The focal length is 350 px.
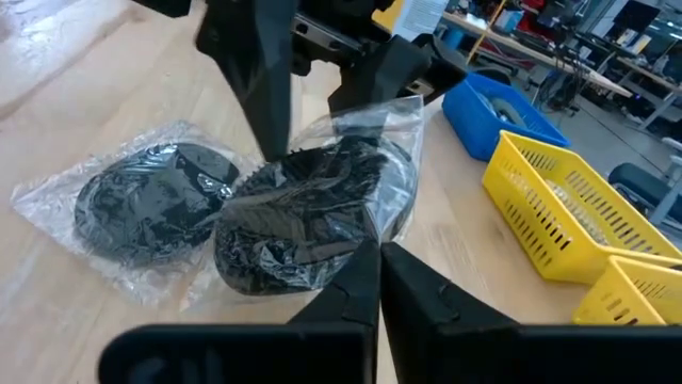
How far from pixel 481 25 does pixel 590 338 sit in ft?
5.671

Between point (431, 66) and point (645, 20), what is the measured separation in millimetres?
3689

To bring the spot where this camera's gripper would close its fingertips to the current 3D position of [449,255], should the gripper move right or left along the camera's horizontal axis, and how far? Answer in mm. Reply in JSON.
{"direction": "right", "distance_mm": 69}

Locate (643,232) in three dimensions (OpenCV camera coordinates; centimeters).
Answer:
(26.5, 3.3, 30.6)

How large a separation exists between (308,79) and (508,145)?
0.234 metres

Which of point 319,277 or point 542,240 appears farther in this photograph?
point 542,240

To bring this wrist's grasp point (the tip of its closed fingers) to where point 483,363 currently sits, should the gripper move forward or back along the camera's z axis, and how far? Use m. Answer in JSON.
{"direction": "back", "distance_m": 0.066}

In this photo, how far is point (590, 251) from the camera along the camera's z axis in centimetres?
24.8

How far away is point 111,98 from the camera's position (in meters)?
0.262

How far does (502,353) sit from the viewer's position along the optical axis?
3.9 cm

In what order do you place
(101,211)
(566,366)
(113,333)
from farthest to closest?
(101,211) > (113,333) > (566,366)

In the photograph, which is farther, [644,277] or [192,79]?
[192,79]

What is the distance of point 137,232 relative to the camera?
7.05 inches

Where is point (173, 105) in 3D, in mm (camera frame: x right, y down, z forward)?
(-137, -73, 284)

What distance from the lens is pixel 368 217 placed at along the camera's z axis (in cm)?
11.4

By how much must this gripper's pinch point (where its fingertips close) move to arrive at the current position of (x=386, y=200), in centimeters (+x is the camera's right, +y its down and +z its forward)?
(0.4, -1.7, 0.9)

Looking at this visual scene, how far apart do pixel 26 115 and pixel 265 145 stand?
19.5 centimetres

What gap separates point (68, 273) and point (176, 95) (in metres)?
0.181

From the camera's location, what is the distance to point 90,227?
0.173 metres

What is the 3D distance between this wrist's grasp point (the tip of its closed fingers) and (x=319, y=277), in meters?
0.024

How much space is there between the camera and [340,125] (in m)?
0.140

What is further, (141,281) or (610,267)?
(610,267)

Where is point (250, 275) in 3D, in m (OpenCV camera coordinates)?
(-0.035, 0.031, 0.135)

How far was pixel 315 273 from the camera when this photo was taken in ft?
0.401

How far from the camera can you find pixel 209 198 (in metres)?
0.212

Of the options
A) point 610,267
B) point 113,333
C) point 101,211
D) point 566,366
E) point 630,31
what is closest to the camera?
point 566,366

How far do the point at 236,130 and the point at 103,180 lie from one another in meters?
0.115
